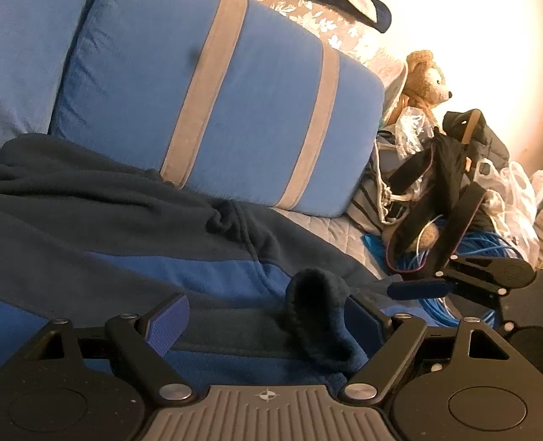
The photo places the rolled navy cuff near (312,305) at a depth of 27 cm.
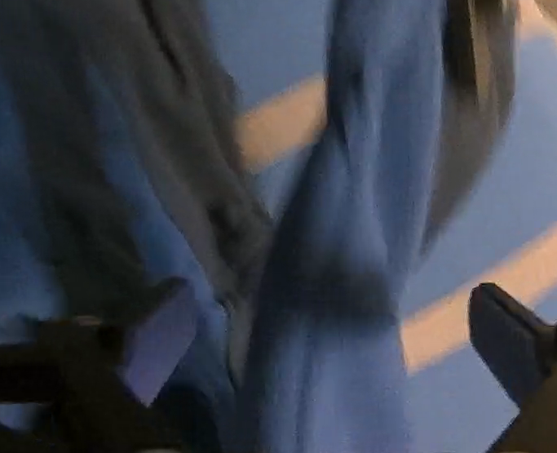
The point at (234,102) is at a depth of 48 cm.
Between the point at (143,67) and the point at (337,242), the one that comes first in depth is the point at (337,242).
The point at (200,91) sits 44 cm from the camera.
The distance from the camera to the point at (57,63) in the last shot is 32 cm.
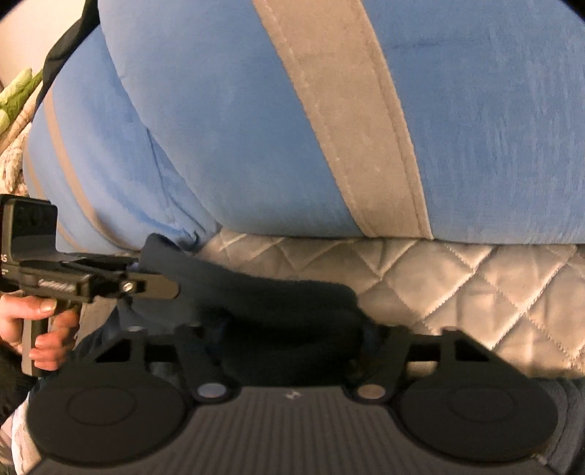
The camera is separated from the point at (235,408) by 5 cm.
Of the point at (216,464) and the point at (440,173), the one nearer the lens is the point at (216,464).
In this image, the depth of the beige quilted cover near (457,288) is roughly 14 cm.
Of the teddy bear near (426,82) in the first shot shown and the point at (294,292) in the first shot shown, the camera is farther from the teddy bear near (426,82) in the first shot shown.
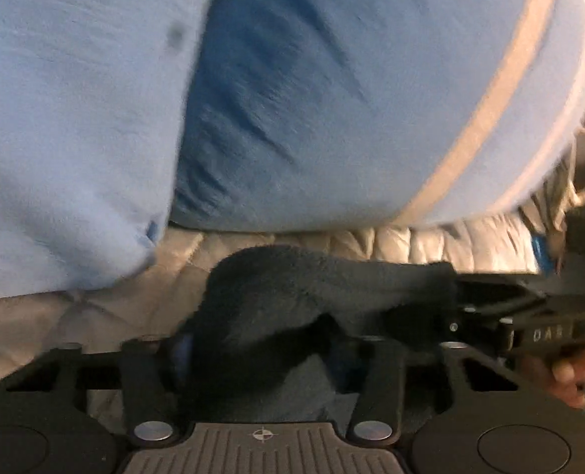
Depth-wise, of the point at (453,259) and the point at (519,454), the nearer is the point at (519,454).
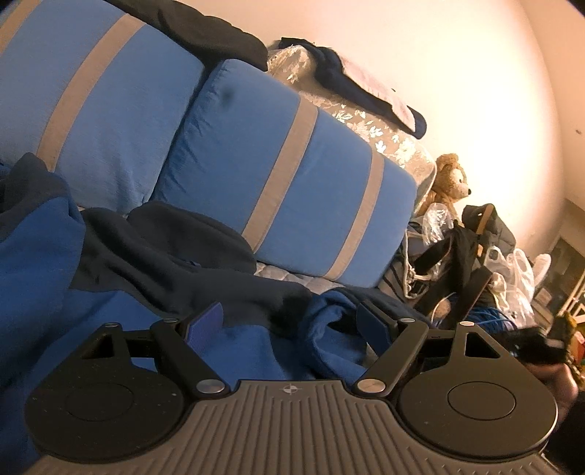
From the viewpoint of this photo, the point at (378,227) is 61 cm away.
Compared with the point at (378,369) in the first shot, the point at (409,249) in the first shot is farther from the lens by 53 cm.
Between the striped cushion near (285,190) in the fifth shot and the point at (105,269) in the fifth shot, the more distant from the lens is the striped cushion near (285,190) in the fifth shot.
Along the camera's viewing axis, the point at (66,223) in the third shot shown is 35 cm out.
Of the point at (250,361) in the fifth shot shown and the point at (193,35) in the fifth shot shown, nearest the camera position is the point at (250,361) in the fifth shot shown.
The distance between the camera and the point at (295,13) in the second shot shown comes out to 50 cm.
